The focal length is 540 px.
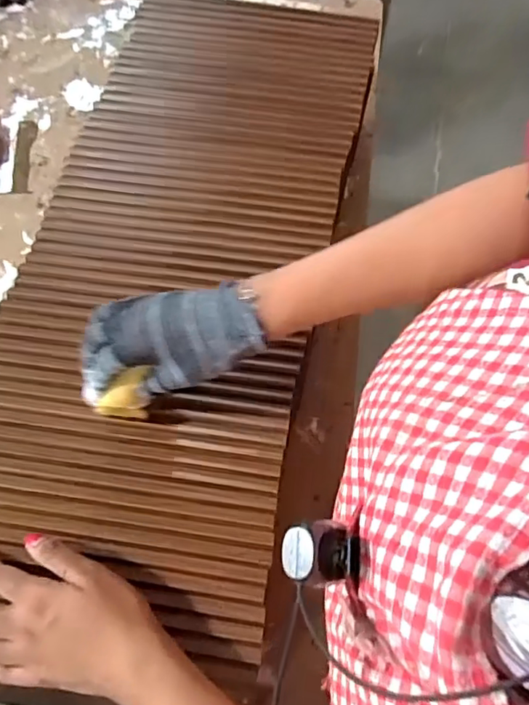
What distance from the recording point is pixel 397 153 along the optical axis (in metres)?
2.120

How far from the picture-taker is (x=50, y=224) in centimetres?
55.8

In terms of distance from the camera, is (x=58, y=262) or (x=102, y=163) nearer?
(x=58, y=262)

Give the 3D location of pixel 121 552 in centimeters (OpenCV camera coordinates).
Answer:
(-11.5, 16.1, 41.0)

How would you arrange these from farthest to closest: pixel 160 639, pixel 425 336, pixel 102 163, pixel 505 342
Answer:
1. pixel 102 163
2. pixel 160 639
3. pixel 425 336
4. pixel 505 342

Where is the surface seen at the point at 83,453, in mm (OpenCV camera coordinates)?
(-156, 87, 445)

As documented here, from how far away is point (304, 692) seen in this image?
0.471 m

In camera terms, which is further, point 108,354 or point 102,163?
point 102,163

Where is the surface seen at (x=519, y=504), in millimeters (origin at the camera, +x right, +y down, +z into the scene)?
(79, 48, 168)

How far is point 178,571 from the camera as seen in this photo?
40.7cm

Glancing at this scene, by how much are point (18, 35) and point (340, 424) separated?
29.52 inches

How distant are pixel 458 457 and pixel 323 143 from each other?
507 mm

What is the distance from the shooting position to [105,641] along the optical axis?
33.5cm

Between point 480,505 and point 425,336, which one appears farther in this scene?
point 425,336

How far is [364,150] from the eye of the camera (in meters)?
0.782

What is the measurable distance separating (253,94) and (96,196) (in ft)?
0.756

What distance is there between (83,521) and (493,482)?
33.9cm

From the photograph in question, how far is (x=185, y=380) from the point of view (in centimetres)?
41.2

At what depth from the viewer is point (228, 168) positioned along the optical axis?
0.602 m

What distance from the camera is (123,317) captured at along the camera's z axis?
1.352 ft

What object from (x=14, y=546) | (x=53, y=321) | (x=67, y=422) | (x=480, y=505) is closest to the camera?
(x=480, y=505)

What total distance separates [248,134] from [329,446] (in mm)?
364

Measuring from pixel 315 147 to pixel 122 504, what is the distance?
43.7 centimetres
